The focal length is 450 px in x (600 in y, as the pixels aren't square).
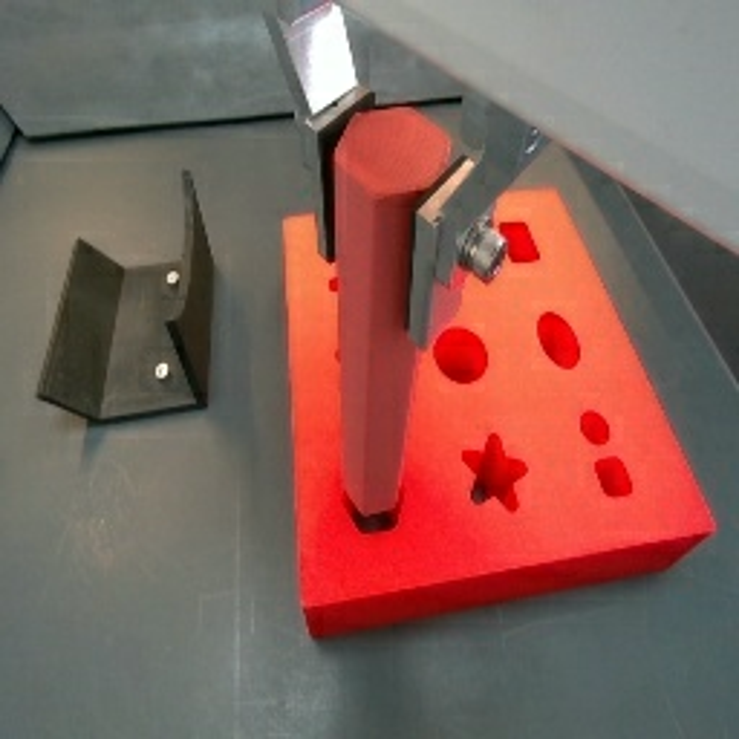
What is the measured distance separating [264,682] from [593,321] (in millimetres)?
275

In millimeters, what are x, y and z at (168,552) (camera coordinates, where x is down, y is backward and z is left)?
(89, -288, 124)

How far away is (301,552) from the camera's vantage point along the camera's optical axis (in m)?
0.240

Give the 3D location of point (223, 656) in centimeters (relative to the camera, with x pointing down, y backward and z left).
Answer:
(12.6, -26.1, 8.0)

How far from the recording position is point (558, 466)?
262mm

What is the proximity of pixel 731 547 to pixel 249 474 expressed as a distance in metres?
0.322

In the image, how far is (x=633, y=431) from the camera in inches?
10.73

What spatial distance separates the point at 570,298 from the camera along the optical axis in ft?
1.056

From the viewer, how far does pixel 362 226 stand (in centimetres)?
12.3

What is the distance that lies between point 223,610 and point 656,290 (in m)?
0.401

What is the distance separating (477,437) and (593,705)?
12.8cm

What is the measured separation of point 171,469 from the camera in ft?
1.034

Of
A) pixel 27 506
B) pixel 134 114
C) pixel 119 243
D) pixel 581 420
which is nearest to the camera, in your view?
pixel 581 420

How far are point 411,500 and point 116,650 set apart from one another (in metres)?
0.185

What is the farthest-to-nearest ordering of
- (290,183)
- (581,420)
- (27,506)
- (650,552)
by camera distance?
1. (290,183)
2. (27,506)
3. (581,420)
4. (650,552)

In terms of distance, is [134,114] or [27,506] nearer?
[27,506]

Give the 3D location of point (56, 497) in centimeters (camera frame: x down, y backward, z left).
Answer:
(6.6, -30.5, 20.8)

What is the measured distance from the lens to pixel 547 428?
273mm

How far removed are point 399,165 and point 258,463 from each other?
0.766ft

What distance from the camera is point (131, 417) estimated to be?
0.330 meters

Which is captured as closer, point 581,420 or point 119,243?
point 581,420

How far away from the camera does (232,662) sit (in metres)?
0.260

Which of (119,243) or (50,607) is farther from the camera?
(119,243)
